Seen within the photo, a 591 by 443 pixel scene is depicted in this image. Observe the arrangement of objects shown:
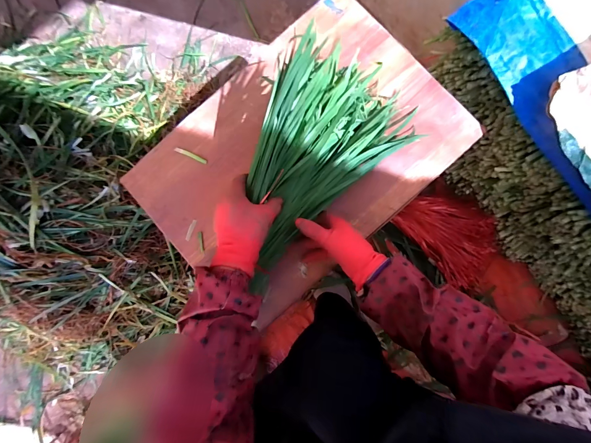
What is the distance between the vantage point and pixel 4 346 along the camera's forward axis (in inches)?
30.61

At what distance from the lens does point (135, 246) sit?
0.673m

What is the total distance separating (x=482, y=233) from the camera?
2.307ft

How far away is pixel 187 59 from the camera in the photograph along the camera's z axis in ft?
2.730

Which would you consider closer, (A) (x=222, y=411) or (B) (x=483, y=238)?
(A) (x=222, y=411)

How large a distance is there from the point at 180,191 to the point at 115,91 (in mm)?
498

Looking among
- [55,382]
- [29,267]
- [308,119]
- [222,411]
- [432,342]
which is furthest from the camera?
[55,382]

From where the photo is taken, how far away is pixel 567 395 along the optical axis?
0.273 metres

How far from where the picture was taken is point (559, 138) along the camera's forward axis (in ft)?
1.395

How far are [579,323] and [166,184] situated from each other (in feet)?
3.127

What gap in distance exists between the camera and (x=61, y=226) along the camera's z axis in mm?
603

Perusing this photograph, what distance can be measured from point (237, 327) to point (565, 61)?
60.7 cm

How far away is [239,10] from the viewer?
826 mm

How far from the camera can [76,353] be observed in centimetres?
74.9

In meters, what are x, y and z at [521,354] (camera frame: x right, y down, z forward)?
(0.236, 0.138, 0.303)

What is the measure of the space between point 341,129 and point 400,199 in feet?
0.533

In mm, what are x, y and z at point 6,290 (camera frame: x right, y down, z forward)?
(-623, 148, 606)

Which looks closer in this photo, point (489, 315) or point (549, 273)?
point (489, 315)

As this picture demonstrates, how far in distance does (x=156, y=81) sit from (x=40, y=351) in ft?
2.653

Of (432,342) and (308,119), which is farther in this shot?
(308,119)

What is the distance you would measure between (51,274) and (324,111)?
68.7cm

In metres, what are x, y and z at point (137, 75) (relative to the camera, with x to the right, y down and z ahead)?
(-0.463, -0.430, 0.827)

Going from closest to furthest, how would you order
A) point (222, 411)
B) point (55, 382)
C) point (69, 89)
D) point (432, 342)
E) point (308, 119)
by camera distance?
point (222, 411) → point (432, 342) → point (308, 119) → point (69, 89) → point (55, 382)
